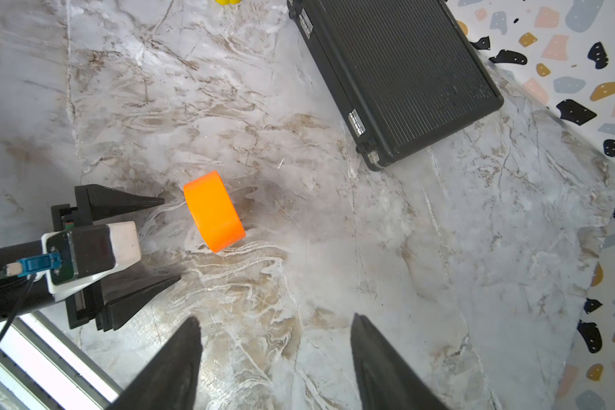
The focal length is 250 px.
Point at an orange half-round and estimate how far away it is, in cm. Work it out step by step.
Location: (214, 213)
Edges: (198, 178), (228, 245)
Apparent size = √((228 - 198)² + (245 - 178)²) = 73 px
Actual size ≈ 6.0 cm
Depth = focal length × actual size / apparent size = 250 × 6.0 / 73 = 20.5 cm
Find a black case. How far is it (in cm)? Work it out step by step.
Location: (409, 83)
Edges: (323, 76), (450, 12)
Apparent size = √((450 - 323)² + (76 - 12)²) = 142 px
Actual size ≈ 20.6 cm
Depth = focal length × actual size / apparent size = 250 × 20.6 / 142 = 36.3 cm
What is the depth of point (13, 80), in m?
0.32
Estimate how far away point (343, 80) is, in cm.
33.7
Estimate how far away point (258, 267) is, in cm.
32.0
